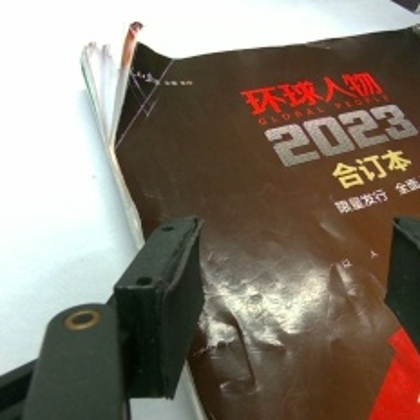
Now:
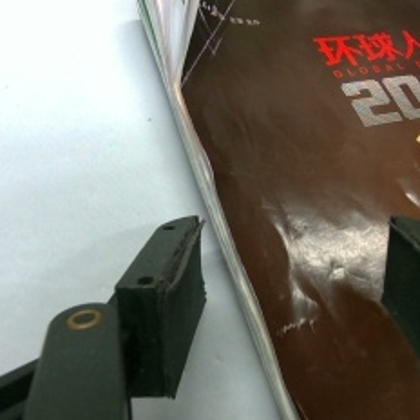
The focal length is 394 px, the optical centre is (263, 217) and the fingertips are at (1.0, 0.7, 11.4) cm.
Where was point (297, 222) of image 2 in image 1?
[219, 257]
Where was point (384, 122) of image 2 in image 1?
[303, 161]
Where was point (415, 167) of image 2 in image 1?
[330, 199]
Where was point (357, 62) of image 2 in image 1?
[281, 109]
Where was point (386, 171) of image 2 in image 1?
[302, 204]
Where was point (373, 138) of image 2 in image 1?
[292, 176]
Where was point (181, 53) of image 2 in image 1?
[115, 118]
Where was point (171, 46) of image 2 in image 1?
[106, 113]
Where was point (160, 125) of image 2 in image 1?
[102, 182]
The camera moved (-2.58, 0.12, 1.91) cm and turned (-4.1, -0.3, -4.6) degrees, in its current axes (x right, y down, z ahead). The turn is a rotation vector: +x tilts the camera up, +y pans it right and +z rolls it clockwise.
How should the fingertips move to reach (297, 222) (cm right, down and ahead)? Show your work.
Match in image 1: (219, 257)
Lens distortion: small
With the camera's turn undone = (219, 257) rotated by (4.1, 0.3, 4.6) degrees = (219, 225)
Shift in x = 219 − 297 = -78 px
Pixels from centre = 219 − 263 = -44 px
Depth = (focal length × move right − pixels from centre × move ahead) ÷ shift = (394 × (-2.58) − (-44) × 1.91) ÷ (-78) = (-1016.52 − (-84.04)) ÷ (-78) = -932.48 ÷ (-78) = 12.0 cm
Right of the camera = (x − centre x) × depth ÷ focal length = (297 − 263) × 12.0 ÷ 394 = 1.0 cm
Down from the camera = (y − centre y) × depth ÷ focal length = (222 − 217) × 12.0 ÷ 394 = 0.2 cm
From the fingertips = (right, down, depth) − fingertips = (1.0, 0.2, 12.0) − (1.0, 0.7, 11.4) = (0.0, -0.5, 0.6) cm
Between the fingers? maybe
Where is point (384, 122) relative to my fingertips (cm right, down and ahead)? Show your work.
Match in image 1: (303, 161)
Lens distortion: small
With the camera's turn undone = (303, 161) rotated by (4.1, 0.3, 4.6) degrees = (311, 135)
Shift in x = 311 − 384 = -73 px
Pixels from centre = 311 − 263 = 48 px
Depth = (focal length × move right − pixels from centre × move ahead) ÷ shift = (394 × (-2.58) − 48 × 1.91) ÷ (-73) = (-1016.52 − 91.68) ÷ (-73) = -1108.2 ÷ (-73) = 15.2 cm
Right of the camera = (x − centre x) × depth ÷ focal length = (384 − 263) × 15.2 ÷ 394 = 4.7 cm
Down from the camera = (y − centre y) × depth ÷ focal length = (122 − 217) × 15.2 ÷ 394 = -3.7 cm
From the fingertips = (right, down, depth) − fingertips = (4.7, -3.7, 15.2) − (1.0, 0.7, 11.4) = (3.7, -4.4, 3.8) cm
Between the fingers? no
